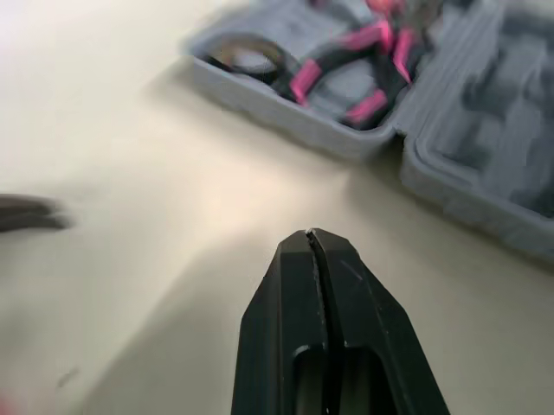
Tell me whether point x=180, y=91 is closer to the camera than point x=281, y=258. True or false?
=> False.
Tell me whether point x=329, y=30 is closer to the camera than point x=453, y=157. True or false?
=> False.
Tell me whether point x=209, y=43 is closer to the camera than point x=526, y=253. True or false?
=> False.
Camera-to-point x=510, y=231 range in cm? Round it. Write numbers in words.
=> Fifteen centimetres.
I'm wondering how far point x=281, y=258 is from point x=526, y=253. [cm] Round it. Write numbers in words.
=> Thirteen centimetres.
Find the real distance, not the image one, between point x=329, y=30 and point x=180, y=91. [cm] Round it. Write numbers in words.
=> Eleven centimetres.
